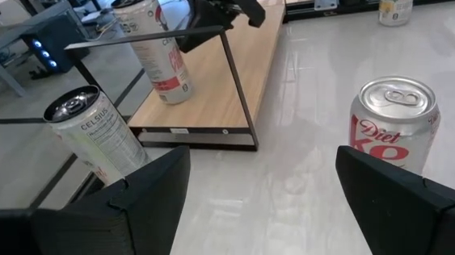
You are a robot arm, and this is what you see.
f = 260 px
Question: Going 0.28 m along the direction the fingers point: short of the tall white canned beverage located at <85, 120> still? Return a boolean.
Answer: False

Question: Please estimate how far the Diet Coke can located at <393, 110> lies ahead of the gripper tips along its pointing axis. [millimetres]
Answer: 96 mm.

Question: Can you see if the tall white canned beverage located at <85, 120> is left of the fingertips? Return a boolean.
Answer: True

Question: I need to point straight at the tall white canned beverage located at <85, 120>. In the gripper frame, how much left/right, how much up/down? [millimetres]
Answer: Left 153 mm; down 33 mm.

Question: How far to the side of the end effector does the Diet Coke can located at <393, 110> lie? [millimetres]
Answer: Right 111 mm.

